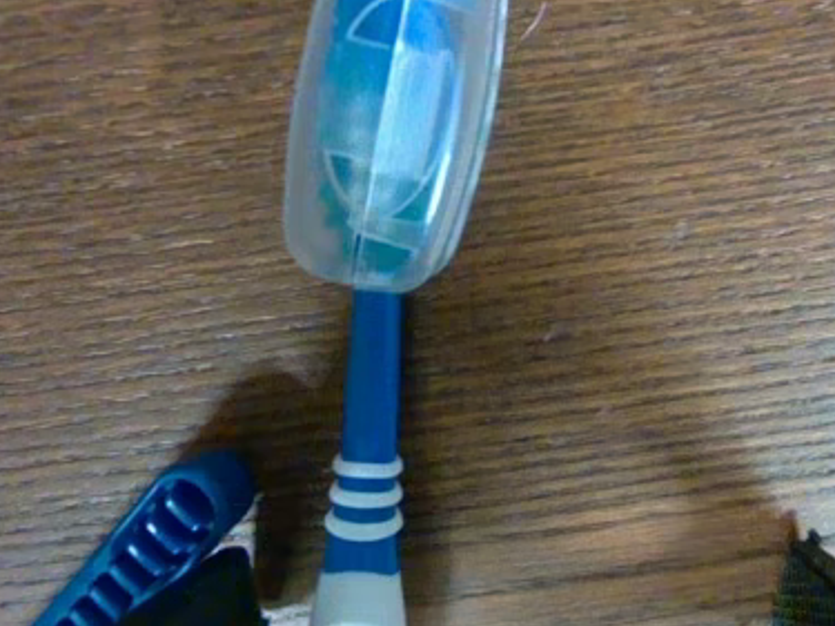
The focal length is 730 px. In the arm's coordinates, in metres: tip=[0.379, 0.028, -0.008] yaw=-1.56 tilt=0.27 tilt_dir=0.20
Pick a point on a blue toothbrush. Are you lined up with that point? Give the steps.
Blue toothbrush: pixel (368, 439)
Spot straight below the gripper: (515, 571)
Gap right in the image: about -0.018 m
Gap up in the image: about 0.021 m
Image right, in the arm's axes = (cos(yaw), sin(yaw)) = (cos(-1.56), sin(-1.56)) = (0.011, -1.000)
Image up, in the arm's axes = (-sin(yaw), cos(yaw)) = (1.000, 0.011)
Move = gap right * image right + gap up * image up = -0.018 * (0.011, -1.000) + 0.021 * (1.000, 0.011) = (0.021, 0.018) m
Target = tip + move = (0.379, 0.028) + (0.021, 0.018) = (0.400, 0.046) m
Distance to move = sqrt(0.021^2 + 0.018^2) = 0.028 m
Lined up (within 0.02 m)? 0.028 >= 0.02, so no
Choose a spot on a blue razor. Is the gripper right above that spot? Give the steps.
Blue razor: pixel (110, 582)
Spot straight below the gripper: (515, 571)
Gap right in the image: about -0.055 m
Gap up in the image: about -0.002 m
Image right, in the arm's axes = (cos(yaw), sin(yaw)) = (cos(-1.56), sin(-1.56)) = (0.011, -1.000)
Image up, in the arm's axes = (-sin(yaw), cos(yaw)) = (1.000, 0.011)
Move = gap right * image right + gap up * image up = -0.055 * (0.011, -1.000) + (-0.002) * (1.000, 0.011) = (-0.003, 0.055) m
Target = tip + move = (0.379, 0.028) + (-0.003, 0.055) = (0.376, 0.083) m
Distance to move = sqrt((-0.003)^2 + 0.055^2) = 0.055 m
Lined up (within 0.02 m)? 0.055 >= 0.02, so no
